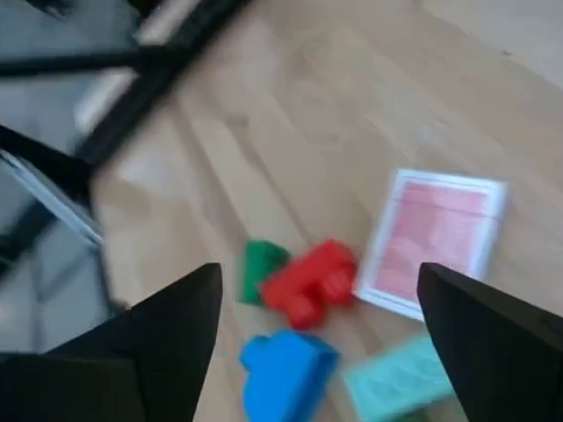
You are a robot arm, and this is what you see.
Question: Dragging a cursor across the photo from the right edge to the left edge, which would it pass first, the card at x=443, y=206 or the blue block at x=287, y=361?
(a) the blue block
(b) the card
Answer: b

Question: When swapping the card at x=443, y=206 and the green block at x=266, y=257, which object travels toward the right of the frame: the card at x=443, y=206 or the green block at x=266, y=257?
(a) the card
(b) the green block
Answer: b

